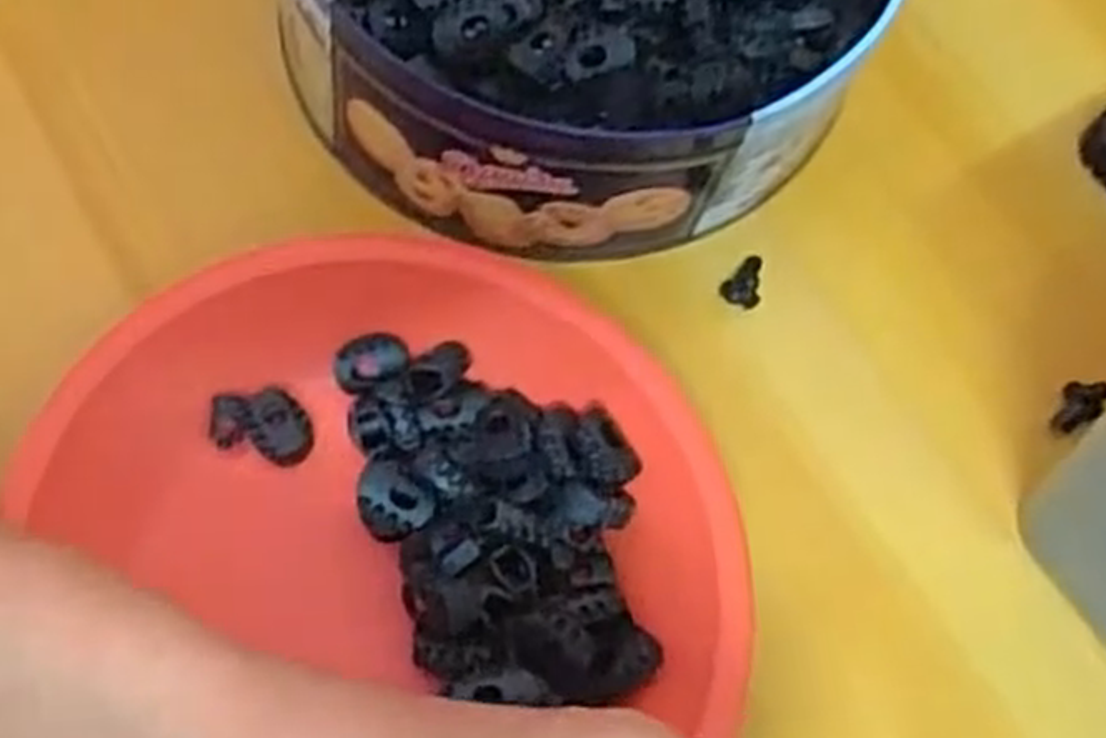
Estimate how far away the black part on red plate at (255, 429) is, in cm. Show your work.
Edge pixels: (205, 430), (314, 430)
Real span: about 3.2 cm
Apparent span = 314 - 205 = 109 px
Focal length: about 1280 px
Distance = focal length * real span / apparent span = 1280 * 3.2 / 109 = 37.6 cm
